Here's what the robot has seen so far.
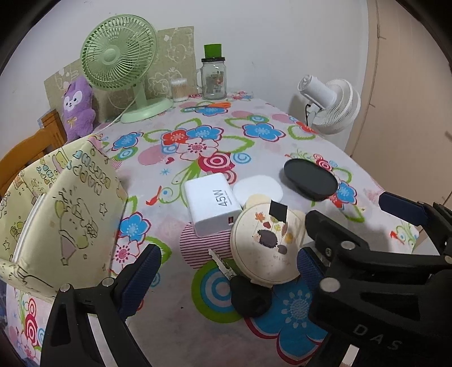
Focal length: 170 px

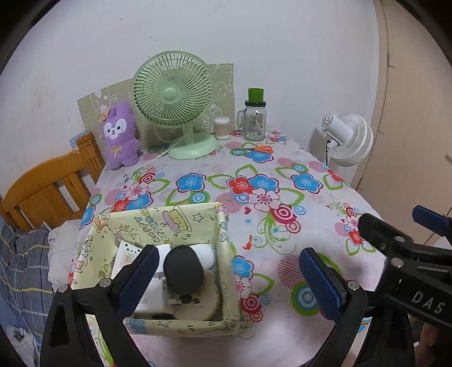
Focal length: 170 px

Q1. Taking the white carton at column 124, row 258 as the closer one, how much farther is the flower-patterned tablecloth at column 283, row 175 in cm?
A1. 21.0 centimeters

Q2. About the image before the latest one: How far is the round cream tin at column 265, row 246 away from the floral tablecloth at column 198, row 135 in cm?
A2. 24.8 centimeters

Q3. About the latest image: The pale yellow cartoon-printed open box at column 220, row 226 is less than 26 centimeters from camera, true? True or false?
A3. True

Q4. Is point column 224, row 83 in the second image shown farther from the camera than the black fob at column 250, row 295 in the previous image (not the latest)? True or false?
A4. True

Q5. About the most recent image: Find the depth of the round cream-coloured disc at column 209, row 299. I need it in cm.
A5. 19.3 centimeters

